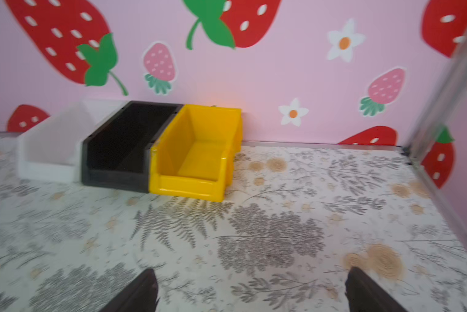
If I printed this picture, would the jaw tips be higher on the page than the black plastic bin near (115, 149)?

No.

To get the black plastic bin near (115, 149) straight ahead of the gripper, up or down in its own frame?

Down.

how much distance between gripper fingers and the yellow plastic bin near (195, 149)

Approximately 38.0 centimeters.

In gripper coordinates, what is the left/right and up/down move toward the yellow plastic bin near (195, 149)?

11.7 centimeters to the left / 8.9 centimeters down.

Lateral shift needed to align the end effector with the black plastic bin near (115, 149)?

25.7 centimeters to the left.

